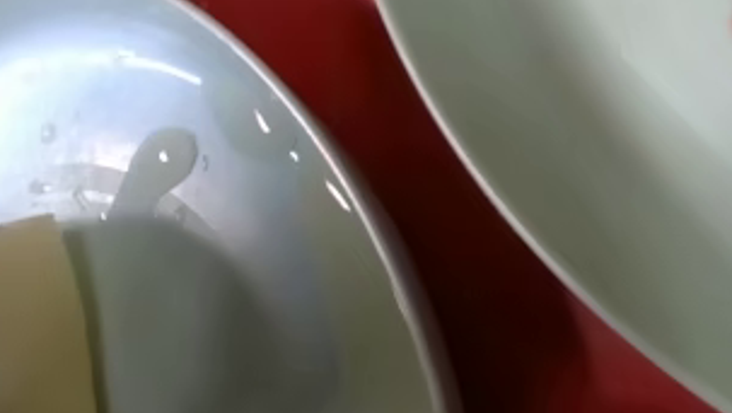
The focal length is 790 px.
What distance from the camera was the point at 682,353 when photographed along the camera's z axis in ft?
0.236

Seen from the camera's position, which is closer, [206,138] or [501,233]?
[501,233]

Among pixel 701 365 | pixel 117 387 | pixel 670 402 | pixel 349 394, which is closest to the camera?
pixel 701 365

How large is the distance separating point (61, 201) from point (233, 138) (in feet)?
0.145

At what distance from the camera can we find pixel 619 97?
8.9cm

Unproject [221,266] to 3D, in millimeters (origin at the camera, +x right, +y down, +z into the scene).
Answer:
(-23, 10, 129)

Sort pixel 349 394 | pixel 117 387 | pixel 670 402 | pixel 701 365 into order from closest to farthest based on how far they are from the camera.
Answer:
pixel 701 365
pixel 670 402
pixel 349 394
pixel 117 387

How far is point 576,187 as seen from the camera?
0.283 feet

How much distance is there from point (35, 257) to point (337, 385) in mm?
63

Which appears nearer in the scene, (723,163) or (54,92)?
(723,163)

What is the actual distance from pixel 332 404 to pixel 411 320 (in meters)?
0.021

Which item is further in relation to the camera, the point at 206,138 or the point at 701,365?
the point at 206,138

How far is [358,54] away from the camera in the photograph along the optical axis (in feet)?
0.410

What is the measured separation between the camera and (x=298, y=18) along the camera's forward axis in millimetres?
134

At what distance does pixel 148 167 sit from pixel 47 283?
29 millimetres

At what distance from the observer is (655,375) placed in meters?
0.094

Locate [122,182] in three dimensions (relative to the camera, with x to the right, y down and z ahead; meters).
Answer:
(-0.042, -0.004, 0.142)

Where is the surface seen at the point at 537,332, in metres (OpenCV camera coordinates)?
(0.024, 0.017, 0.106)

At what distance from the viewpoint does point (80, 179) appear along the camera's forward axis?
5.84 inches

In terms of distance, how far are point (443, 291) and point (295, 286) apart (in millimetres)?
23

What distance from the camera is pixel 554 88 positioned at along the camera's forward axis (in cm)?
9.2

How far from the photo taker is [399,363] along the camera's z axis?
4.40 inches

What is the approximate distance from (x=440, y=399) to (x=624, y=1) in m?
0.054
